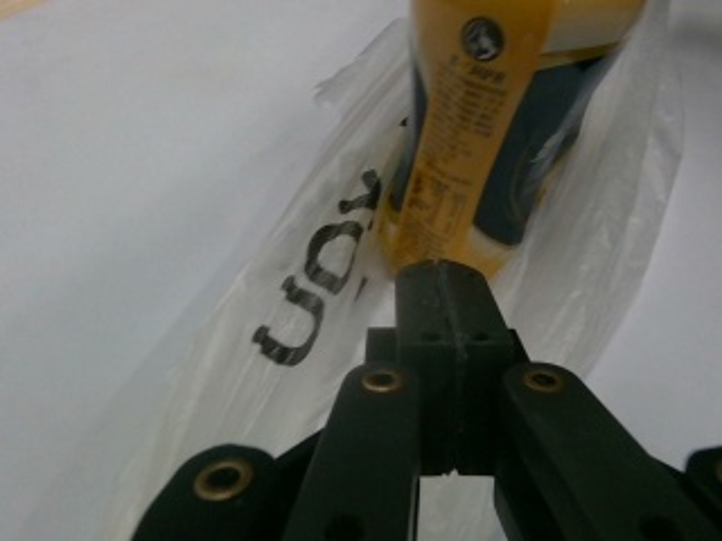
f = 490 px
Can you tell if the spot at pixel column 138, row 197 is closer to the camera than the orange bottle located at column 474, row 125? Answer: no
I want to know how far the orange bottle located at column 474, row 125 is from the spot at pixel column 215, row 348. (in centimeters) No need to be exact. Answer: roughly 13 cm
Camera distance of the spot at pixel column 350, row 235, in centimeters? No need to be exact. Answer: roughly 22 cm
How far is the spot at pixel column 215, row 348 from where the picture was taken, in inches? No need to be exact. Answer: roughly 8 in
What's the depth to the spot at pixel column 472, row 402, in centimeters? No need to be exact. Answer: roughly 8 cm
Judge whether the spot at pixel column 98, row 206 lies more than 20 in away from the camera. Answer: no
